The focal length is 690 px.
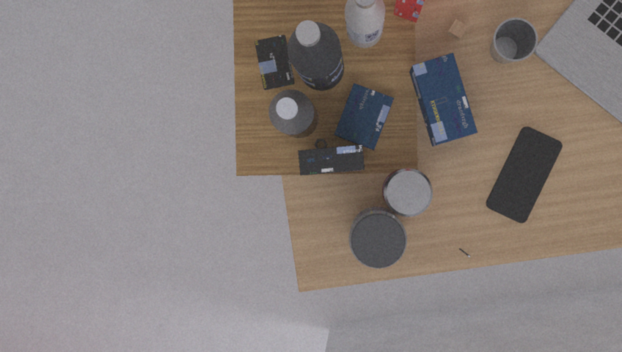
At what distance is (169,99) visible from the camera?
1.922 meters

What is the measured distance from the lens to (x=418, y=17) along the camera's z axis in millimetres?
1140

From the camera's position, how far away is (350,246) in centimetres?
103.0

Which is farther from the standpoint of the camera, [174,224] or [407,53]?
[174,224]

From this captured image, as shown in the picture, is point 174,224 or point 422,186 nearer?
point 422,186

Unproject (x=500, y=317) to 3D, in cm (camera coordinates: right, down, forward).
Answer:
(45.8, 34.1, 166.5)

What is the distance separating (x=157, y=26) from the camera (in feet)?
6.310

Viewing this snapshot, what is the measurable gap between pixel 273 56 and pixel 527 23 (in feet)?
1.349

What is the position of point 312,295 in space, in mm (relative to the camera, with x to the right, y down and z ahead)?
(3, 329, 1895)

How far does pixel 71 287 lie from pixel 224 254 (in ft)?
1.463

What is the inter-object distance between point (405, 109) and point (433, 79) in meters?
0.092

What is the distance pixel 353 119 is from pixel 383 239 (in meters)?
0.227

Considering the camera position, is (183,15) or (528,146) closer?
(528,146)

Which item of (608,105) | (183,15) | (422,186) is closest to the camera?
(422,186)

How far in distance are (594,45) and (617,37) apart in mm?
39

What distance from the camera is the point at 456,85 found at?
107.4 cm

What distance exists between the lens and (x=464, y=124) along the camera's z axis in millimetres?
1074

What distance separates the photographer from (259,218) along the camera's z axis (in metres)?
1.905

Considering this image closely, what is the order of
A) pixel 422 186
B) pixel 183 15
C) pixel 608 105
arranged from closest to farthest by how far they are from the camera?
pixel 422 186, pixel 608 105, pixel 183 15

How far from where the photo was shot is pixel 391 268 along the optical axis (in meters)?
1.157

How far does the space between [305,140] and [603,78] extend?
49.5 centimetres

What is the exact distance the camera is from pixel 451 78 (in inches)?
42.31

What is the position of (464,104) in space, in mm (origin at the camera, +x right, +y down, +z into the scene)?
(239, -111, 1073)
